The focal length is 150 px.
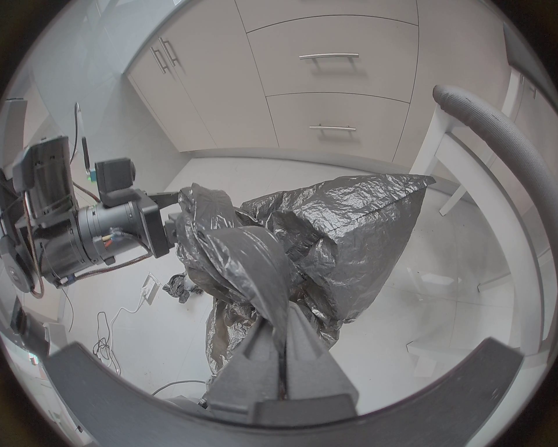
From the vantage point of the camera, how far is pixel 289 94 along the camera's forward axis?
0.392 metres

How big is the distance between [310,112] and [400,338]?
74.0 centimetres

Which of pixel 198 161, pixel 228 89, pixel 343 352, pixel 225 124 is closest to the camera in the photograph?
pixel 343 352

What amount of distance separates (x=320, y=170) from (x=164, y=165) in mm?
996

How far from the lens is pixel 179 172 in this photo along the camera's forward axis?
0.953 m

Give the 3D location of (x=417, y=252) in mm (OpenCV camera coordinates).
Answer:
(459, 96, 385)

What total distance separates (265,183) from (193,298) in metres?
0.562

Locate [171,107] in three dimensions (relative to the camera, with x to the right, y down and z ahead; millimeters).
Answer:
(-563, -601, 551)

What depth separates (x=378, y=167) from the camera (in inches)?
21.49

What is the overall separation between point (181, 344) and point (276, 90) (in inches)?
36.78

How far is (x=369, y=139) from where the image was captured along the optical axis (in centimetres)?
42.0

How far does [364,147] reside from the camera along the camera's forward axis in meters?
0.450

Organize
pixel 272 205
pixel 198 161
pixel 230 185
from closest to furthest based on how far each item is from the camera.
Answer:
1. pixel 272 205
2. pixel 230 185
3. pixel 198 161

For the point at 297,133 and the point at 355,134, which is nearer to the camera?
the point at 355,134

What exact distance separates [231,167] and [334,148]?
0.564 meters

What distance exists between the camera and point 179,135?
28.99 inches

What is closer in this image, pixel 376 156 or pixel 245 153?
pixel 376 156

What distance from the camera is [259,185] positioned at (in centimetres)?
67.8

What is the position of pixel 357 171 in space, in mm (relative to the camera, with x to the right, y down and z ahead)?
(344, -230, 603)

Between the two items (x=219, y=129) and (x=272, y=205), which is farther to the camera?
(x=219, y=129)

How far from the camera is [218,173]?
80.6 centimetres

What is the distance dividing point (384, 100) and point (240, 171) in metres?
0.690

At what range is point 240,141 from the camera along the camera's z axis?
64.8 centimetres
